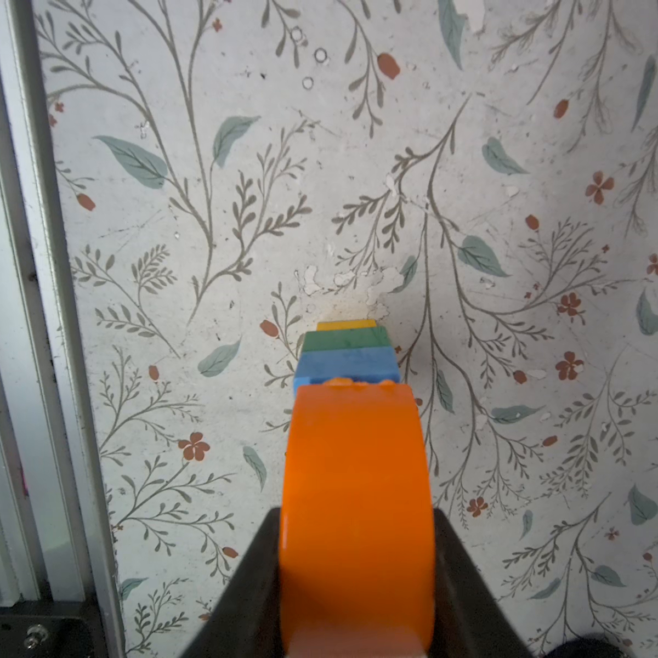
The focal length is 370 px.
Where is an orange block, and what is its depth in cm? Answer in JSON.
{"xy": [357, 554], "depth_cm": 7.6}
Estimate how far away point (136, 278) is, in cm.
19.2
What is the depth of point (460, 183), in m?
0.18
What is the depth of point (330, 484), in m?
0.08
